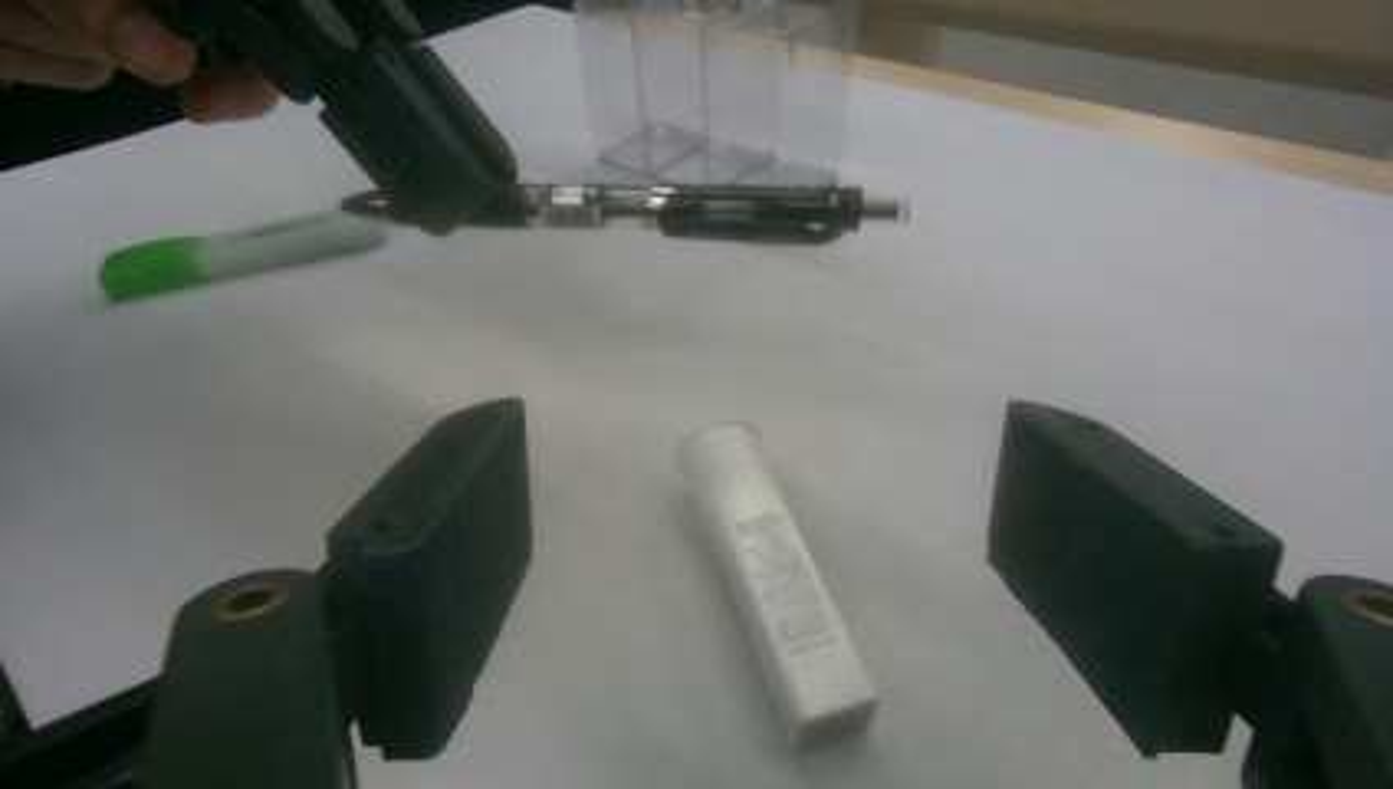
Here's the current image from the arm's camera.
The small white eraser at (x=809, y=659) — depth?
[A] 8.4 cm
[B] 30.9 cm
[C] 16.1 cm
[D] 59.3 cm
C
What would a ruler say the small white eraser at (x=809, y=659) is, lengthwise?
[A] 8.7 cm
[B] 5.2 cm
A
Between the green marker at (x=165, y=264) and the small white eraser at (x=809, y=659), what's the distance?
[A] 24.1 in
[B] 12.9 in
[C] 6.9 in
B
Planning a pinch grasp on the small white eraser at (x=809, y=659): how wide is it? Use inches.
0.9 in.
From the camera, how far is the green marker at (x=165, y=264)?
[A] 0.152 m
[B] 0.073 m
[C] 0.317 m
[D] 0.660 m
C
